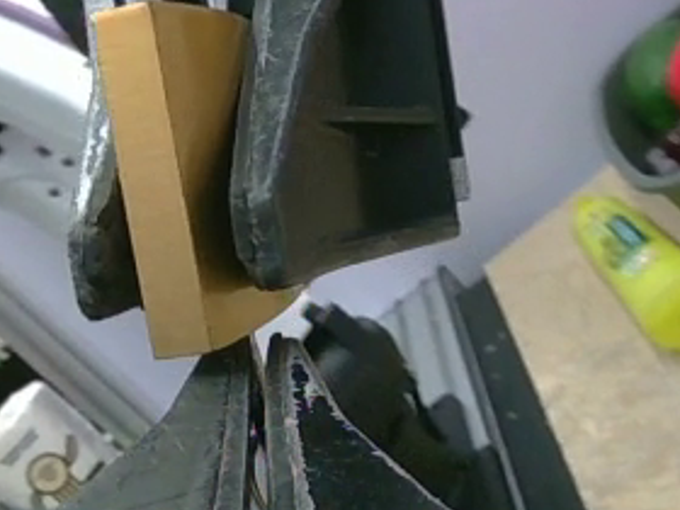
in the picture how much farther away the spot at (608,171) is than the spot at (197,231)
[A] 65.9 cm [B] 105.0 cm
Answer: A
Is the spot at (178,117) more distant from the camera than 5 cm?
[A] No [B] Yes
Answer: B
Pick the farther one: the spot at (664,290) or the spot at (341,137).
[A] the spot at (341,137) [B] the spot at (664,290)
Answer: B
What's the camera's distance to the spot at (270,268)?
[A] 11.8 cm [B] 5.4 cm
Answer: A
